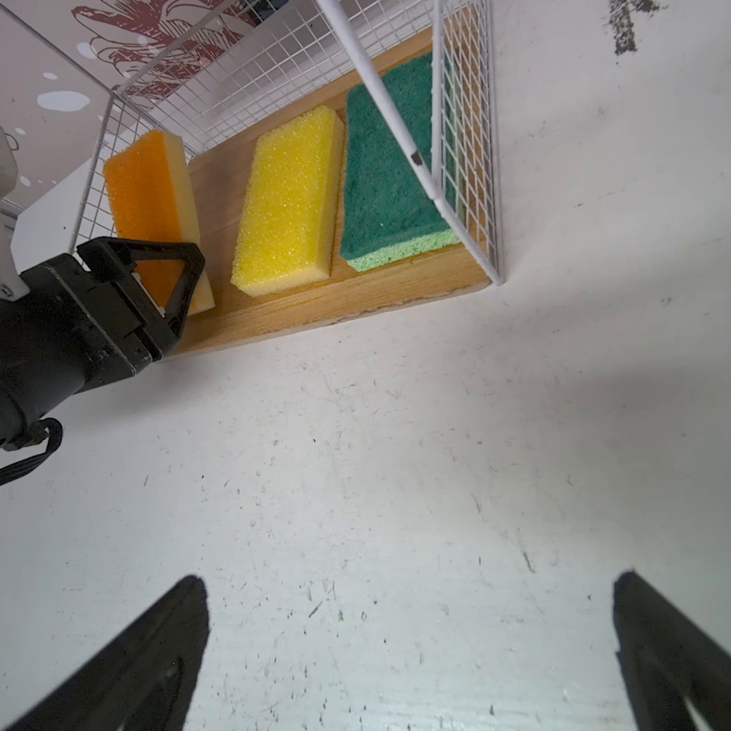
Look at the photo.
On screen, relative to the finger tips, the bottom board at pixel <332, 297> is higher.
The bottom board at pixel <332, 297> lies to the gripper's left.
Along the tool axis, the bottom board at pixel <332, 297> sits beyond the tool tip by 18.4 cm.
